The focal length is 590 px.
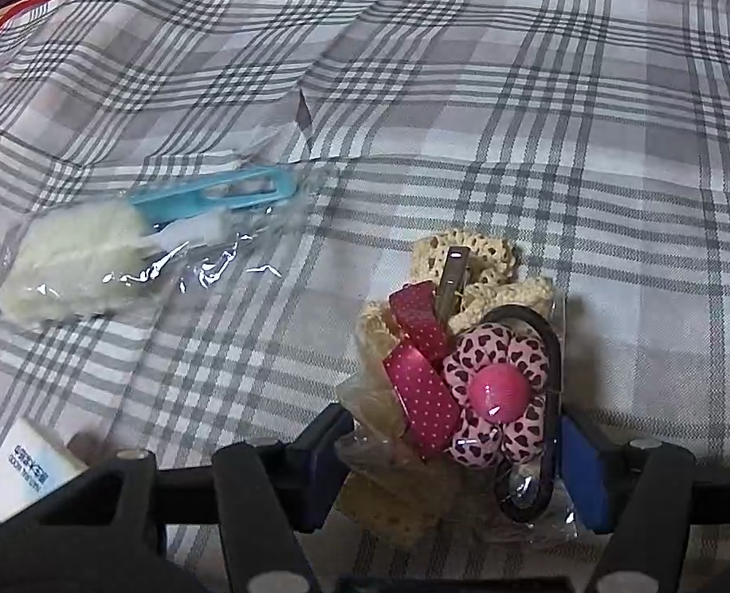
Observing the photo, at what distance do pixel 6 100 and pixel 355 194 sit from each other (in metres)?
0.319

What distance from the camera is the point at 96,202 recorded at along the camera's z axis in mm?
255

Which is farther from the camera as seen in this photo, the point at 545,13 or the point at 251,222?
the point at 545,13

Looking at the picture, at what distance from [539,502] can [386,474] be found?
0.035m

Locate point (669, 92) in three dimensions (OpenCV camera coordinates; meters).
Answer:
(0.149, -0.102, 0.256)

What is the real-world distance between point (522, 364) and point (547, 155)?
131 millimetres

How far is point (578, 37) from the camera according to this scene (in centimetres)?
30.9

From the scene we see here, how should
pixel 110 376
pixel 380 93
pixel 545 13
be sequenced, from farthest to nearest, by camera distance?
pixel 545 13, pixel 380 93, pixel 110 376

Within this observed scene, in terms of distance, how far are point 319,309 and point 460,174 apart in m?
0.080

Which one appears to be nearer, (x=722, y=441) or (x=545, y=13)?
(x=722, y=441)

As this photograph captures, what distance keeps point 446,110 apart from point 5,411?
255mm

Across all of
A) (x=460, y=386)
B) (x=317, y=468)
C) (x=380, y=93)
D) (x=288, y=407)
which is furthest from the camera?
(x=380, y=93)

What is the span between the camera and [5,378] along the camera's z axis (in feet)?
0.828

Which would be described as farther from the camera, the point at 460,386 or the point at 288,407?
the point at 288,407

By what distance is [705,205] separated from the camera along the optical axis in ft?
0.660

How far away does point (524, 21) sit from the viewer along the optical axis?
334 mm

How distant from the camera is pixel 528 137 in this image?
24.4 centimetres

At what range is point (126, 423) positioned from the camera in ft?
0.698

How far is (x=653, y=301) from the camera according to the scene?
18.1 centimetres

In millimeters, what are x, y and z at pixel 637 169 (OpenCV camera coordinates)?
(110, -52, 220)

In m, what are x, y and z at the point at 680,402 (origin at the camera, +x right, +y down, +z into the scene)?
(0.094, 0.033, 0.159)

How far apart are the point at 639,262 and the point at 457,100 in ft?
0.427

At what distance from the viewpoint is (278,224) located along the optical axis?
24.8 centimetres
